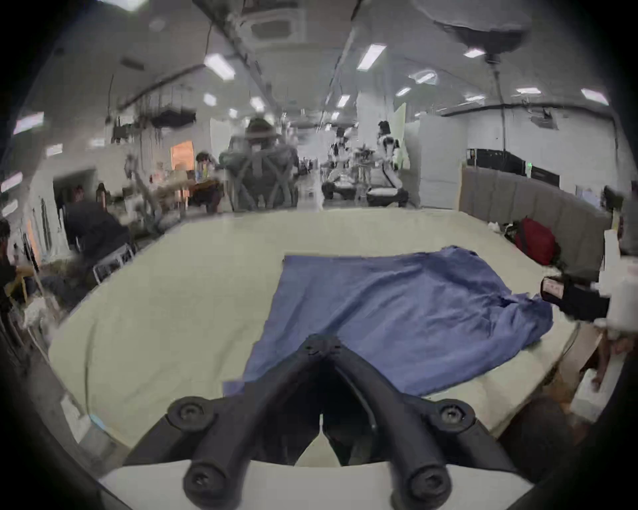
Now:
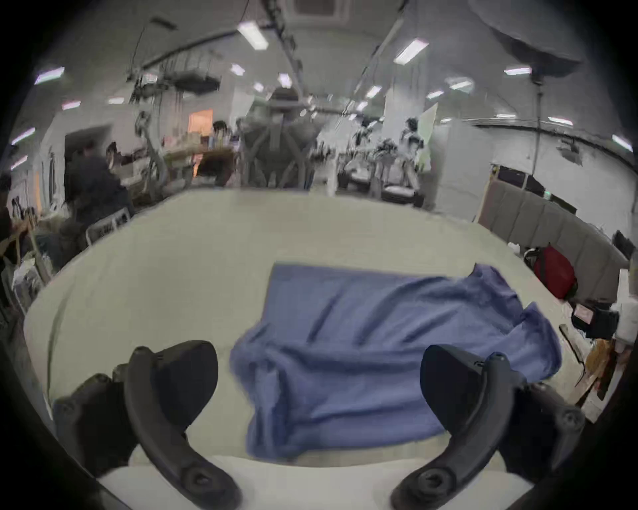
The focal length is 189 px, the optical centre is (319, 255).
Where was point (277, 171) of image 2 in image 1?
[264, 193]
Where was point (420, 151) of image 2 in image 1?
[397, 150]
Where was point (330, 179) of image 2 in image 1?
[316, 190]
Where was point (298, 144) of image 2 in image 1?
[279, 168]
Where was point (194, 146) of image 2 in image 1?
[182, 180]
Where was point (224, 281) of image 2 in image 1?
[237, 292]
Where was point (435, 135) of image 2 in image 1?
[408, 133]
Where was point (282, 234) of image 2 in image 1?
[278, 249]
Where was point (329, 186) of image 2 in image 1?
[316, 197]
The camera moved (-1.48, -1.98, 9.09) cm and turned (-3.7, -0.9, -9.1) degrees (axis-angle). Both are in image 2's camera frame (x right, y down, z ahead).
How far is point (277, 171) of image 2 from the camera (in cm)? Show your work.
In image 1: (264, 193)
Lens distortion: too large to triangulate
Depth: about 116.0 cm
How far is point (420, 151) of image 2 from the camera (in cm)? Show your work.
In image 1: (397, 150)
Lens distortion: too large to triangulate
Depth: about 247.7 cm
